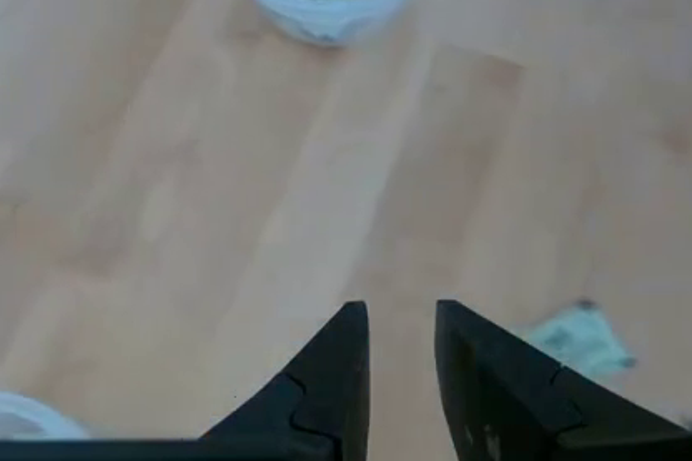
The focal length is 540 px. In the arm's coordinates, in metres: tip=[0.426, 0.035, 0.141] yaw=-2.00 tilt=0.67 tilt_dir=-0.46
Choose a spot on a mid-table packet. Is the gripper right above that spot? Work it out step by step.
Mid-table packet: at (574, 340)
Spot straight below the gripper: (365, 365)
Error right in the picture ≈ 0.093 m
Error up in the picture ≈ 0.011 m
Picture right, in the arm's axes = (cos(yaw), sin(yaw)) = (cos(-2.00), sin(-2.00)) = (-0.416, -0.909)
Picture up, in the arm's axes = (-sin(yaw), cos(yaw)) = (0.909, -0.416)
Move = error right * picture right + error up * picture up = 0.093 * (-0.416, -0.909) + 0.011 * (0.909, -0.416) = (-0.029, -0.089) m
Target = tip + move = (0.426, 0.035) + (-0.029, -0.089) = (0.397, -0.054) m
Length of the move = sqrt((-0.029)^2 + (-0.089)^2) = 0.094 m
Lined up (within 0.02 m)? 0.094 >= 0.02, so no
